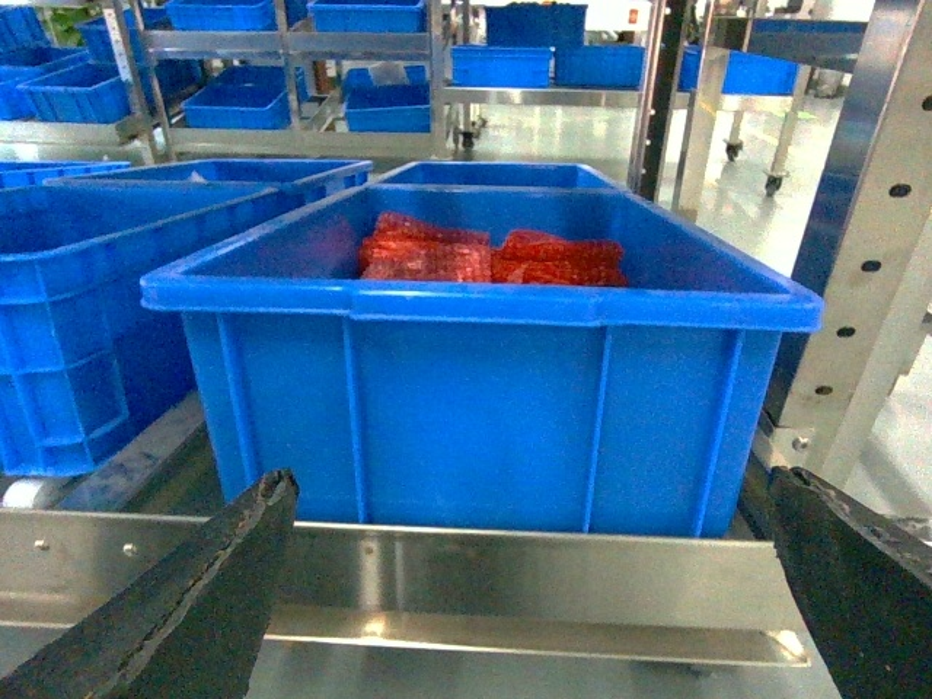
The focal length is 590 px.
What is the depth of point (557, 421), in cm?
33.0
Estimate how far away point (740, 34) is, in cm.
85.2
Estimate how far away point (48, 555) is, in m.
0.37
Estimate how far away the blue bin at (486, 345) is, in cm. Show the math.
True size ~ 32.0 cm
Edge pixels: (186, 334), (776, 356)
Apparent size = sqrt((776 - 186)**2 + (356 - 334)**2) = 590 px
Distance = focal length * true size / apparent size = 590 * 32.0 / 590 = 32.0 cm
